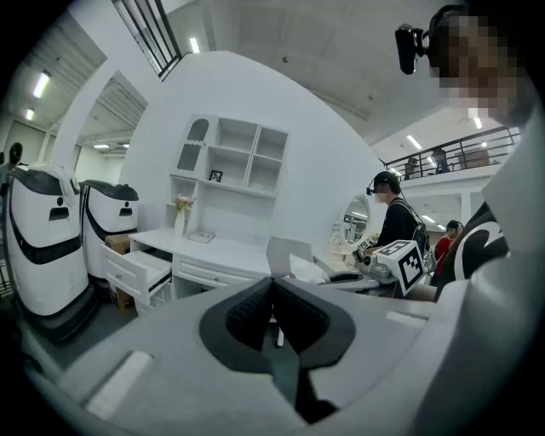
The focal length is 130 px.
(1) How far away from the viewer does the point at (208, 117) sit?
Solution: Close to 99.7 centimeters.
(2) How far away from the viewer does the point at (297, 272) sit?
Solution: Close to 20.4 centimeters.
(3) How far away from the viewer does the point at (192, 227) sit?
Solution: Close to 109.8 centimeters.
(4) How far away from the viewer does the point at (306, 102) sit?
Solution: Close to 137.0 centimeters.
